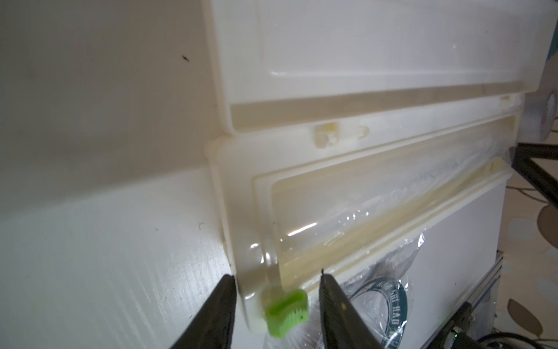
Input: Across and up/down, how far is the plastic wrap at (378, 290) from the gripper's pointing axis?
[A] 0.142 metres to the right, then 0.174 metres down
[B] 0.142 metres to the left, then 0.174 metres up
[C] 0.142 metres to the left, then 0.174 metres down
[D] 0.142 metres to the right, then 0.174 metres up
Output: [A] 0.142 metres to the right, then 0.174 metres down
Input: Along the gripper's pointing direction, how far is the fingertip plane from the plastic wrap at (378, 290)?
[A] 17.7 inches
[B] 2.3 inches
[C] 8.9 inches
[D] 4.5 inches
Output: [D] 4.5 inches
